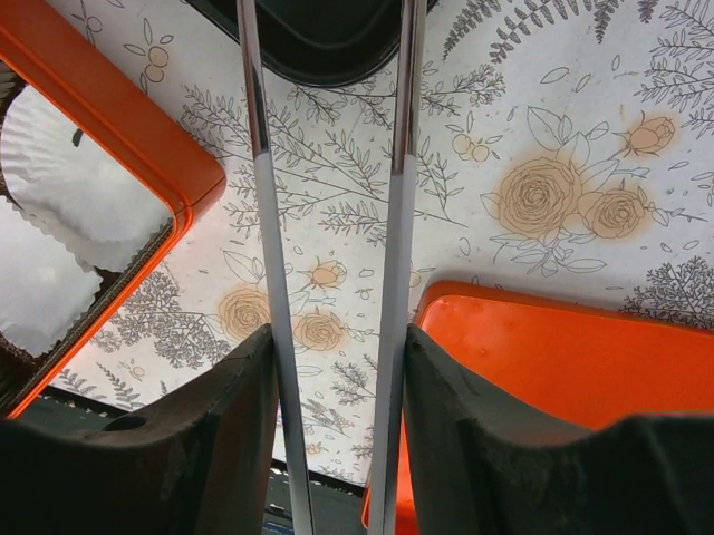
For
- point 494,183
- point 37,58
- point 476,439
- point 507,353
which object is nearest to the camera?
point 476,439

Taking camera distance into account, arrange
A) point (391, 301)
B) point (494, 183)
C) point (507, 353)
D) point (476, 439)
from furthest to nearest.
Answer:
1. point (507, 353)
2. point (494, 183)
3. point (391, 301)
4. point (476, 439)

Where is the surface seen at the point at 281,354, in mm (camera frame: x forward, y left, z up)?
(126, 20, -23)

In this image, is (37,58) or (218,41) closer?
(37,58)

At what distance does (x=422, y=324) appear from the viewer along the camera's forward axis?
274 millimetres

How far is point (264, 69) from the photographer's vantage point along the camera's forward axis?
8.89 inches

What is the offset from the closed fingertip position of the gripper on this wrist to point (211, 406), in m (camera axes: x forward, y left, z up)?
(-0.068, 0.019, -0.004)

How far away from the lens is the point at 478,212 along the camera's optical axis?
0.825ft

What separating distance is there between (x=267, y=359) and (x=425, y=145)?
157 mm

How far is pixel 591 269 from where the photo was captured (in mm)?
262

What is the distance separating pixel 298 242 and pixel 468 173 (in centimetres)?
9.6

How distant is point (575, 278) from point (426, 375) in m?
0.195

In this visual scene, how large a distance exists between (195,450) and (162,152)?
6.89 inches

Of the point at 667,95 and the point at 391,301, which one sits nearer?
the point at 391,301

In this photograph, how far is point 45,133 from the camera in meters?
0.235

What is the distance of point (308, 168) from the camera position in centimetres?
24.6

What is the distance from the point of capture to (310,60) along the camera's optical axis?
21.0 cm

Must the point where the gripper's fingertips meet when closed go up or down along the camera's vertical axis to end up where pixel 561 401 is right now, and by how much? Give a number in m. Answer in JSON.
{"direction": "down", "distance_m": 0.063}

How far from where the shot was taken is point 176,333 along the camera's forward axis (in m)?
0.295

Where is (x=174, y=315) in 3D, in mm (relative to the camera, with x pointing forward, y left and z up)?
(289, 111, -30)

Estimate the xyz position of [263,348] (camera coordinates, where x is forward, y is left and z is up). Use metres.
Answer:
(0.117, 0.023, -0.020)

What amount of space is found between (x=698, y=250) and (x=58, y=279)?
1.158 ft

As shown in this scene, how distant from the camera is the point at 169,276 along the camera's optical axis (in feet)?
0.910

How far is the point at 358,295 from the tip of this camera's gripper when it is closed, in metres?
0.128

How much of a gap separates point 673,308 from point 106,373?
0.347m

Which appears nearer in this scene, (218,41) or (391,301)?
(391,301)

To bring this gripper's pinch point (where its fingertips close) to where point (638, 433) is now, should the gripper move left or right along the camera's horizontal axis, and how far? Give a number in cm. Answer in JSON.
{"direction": "right", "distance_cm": 2.5}
